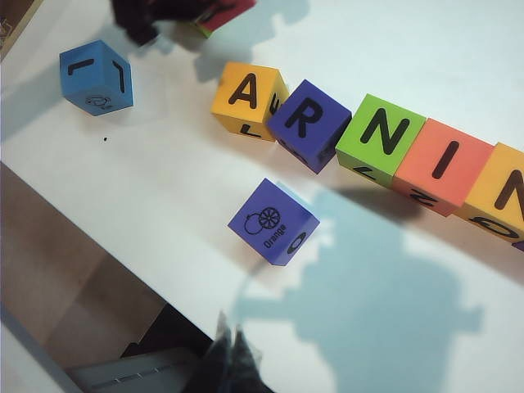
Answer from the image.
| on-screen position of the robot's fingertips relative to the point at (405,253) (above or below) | below |
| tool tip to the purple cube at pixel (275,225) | 21.1 cm |
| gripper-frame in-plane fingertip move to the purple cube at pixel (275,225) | right by 1.2 cm and down by 9.9 cm |
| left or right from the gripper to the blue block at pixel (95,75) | left |
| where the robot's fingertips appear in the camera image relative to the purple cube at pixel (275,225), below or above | below |
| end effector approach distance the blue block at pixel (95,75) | 32.3 cm |
